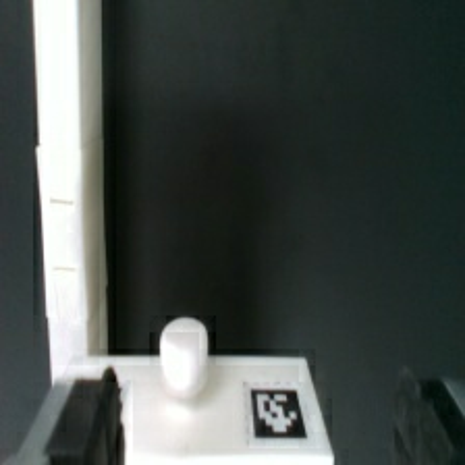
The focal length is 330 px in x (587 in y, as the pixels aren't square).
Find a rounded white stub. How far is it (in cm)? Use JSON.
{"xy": [185, 341], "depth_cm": 12.6}
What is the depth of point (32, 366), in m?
0.21
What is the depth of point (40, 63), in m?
0.15
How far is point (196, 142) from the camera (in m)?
0.19
